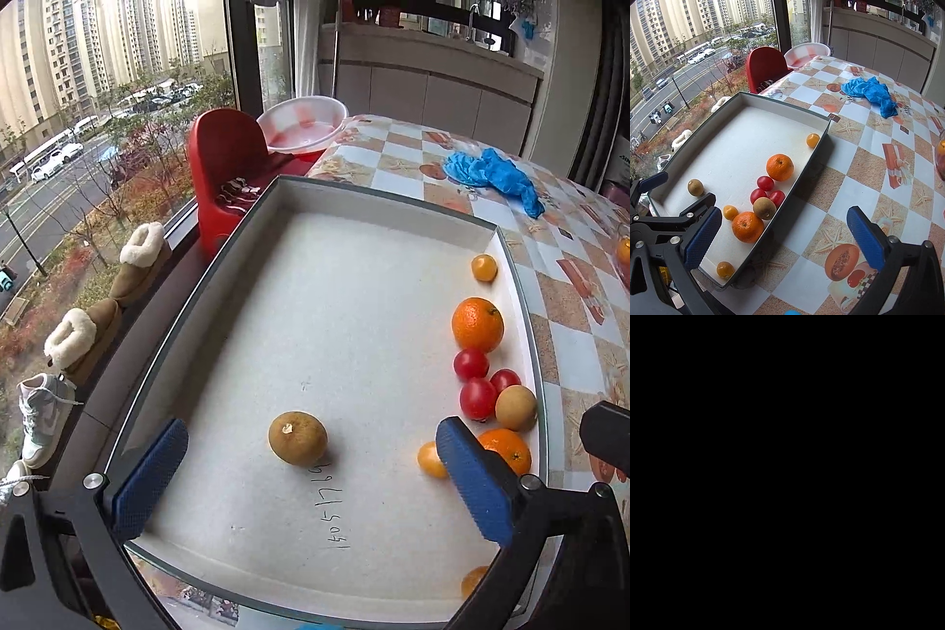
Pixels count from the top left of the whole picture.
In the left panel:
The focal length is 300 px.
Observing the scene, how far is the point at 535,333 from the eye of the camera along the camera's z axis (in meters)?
0.20

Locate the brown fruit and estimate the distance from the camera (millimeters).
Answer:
(297, 437), 122 millimeters

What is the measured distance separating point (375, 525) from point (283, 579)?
0.05 metres

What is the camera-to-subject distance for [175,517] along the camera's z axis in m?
0.12

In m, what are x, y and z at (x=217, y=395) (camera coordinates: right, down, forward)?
(-0.055, 0.046, 0.160)

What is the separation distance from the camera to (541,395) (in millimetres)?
128

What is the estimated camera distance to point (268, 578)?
3.94 inches

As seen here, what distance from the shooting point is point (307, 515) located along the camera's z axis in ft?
0.40

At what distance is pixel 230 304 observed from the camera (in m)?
0.20

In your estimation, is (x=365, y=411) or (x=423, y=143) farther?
(x=423, y=143)

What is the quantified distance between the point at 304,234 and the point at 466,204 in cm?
21.3

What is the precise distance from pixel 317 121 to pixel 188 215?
69.2cm

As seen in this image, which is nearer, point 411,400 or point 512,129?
point 411,400

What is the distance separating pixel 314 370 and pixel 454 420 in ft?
0.29

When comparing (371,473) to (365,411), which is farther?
(365,411)

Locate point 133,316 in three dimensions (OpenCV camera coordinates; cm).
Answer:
(-50.6, -0.1, 72.9)

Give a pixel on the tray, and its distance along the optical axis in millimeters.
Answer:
(404, 203), 244 millimeters

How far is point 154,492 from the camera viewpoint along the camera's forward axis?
7.1 centimetres

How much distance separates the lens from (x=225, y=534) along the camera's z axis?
11.3 centimetres
